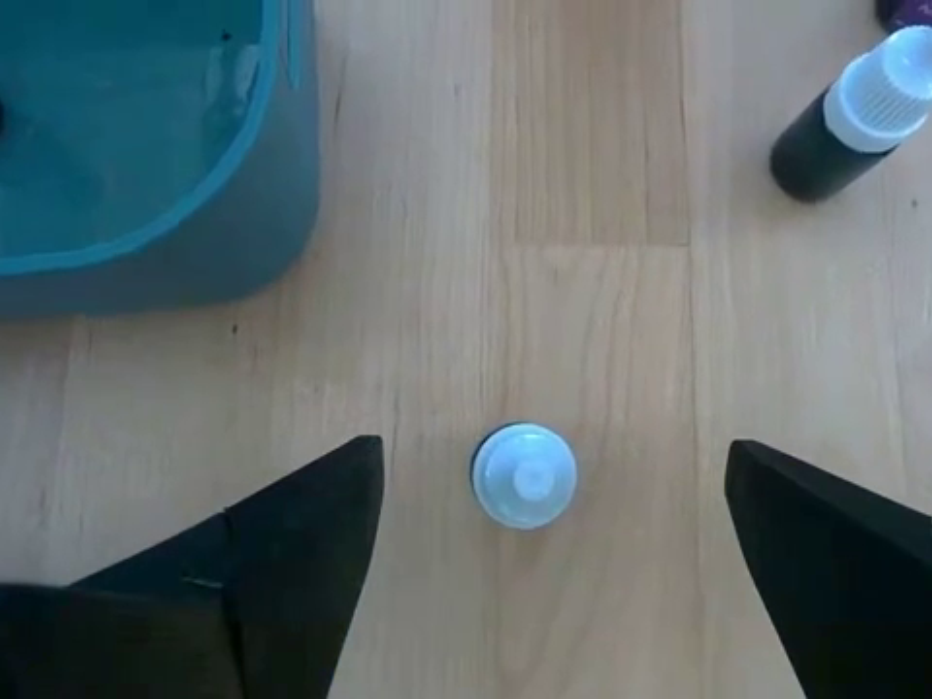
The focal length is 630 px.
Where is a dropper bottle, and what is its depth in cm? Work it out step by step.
Pixel: (863, 117)
Opposite edges: (844, 72), (907, 135)
Apparent span = sqrt((907 - 844)^2 + (135 - 72)^2) = 89 px
True span ≈ 1.7 cm
Distance from the camera = focal length * true span / apparent span = 630 * 1.7 / 89 = 12.0 cm
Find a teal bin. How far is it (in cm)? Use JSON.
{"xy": [133, 204], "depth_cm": 14.3}
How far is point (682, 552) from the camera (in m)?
0.136
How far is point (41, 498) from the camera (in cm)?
13.5
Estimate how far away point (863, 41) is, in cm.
15.4
